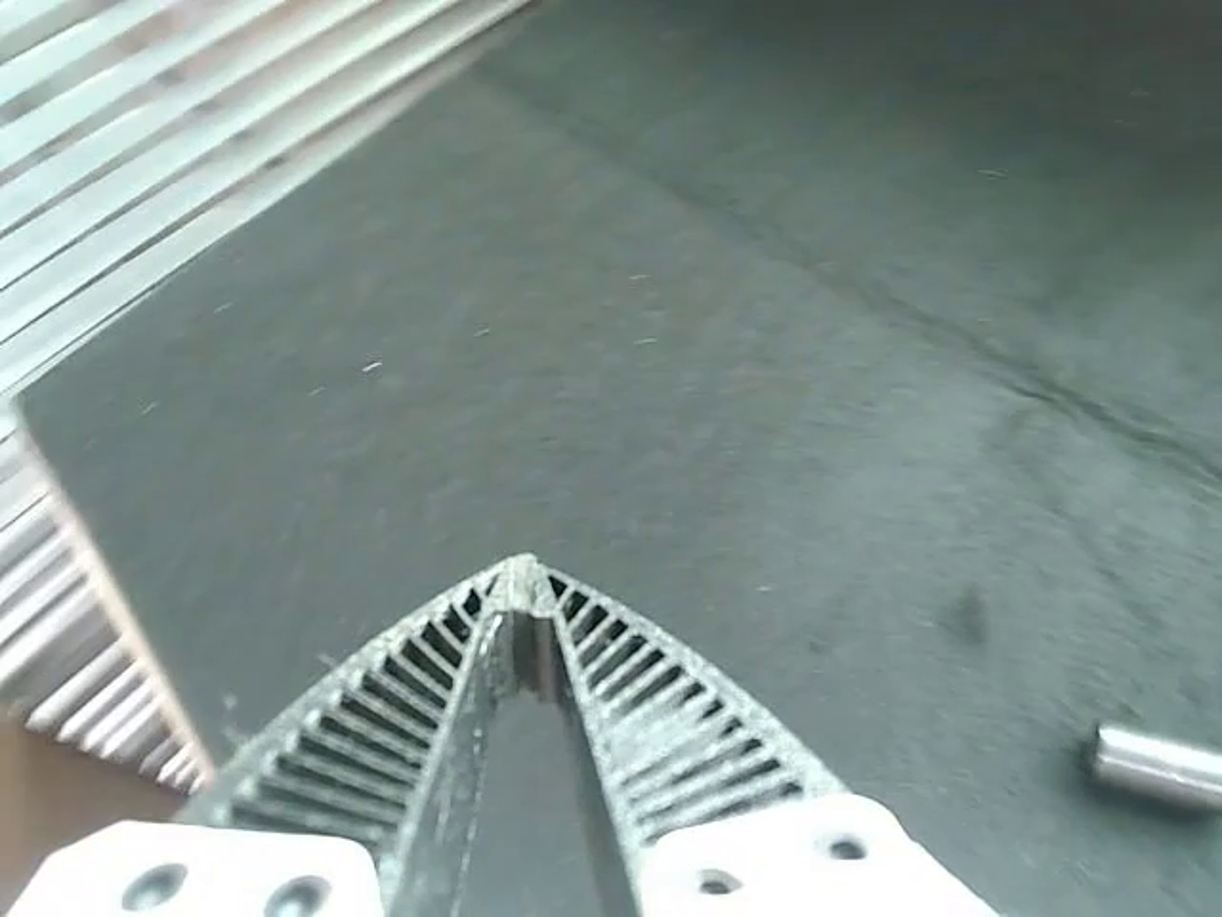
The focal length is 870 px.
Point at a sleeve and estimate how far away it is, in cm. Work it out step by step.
Location: (1156, 763)
Edges: (1149, 799), (1164, 738)
Apparent span = √((1164 − 1149)² + (799 − 738)²) = 63 px
Physical span ≈ 1.8 cm
Depth = focal length × physical span ÷ apparent span = 870 × 1.8 ÷ 63 = 24.9 cm
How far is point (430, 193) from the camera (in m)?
0.456
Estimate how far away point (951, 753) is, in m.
0.262
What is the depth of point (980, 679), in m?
0.272
